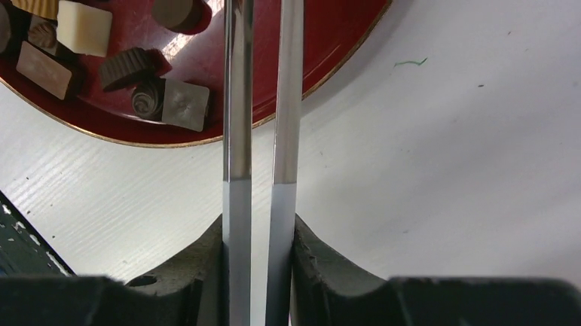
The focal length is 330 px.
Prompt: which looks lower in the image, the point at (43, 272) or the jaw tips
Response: the point at (43, 272)

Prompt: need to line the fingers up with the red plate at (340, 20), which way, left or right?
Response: right

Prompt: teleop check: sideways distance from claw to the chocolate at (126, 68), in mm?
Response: 77 mm left

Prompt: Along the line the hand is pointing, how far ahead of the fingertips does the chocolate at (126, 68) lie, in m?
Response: about 0.089 m

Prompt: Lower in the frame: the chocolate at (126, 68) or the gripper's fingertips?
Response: the gripper's fingertips

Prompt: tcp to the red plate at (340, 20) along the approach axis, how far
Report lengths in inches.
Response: about 4.0 in

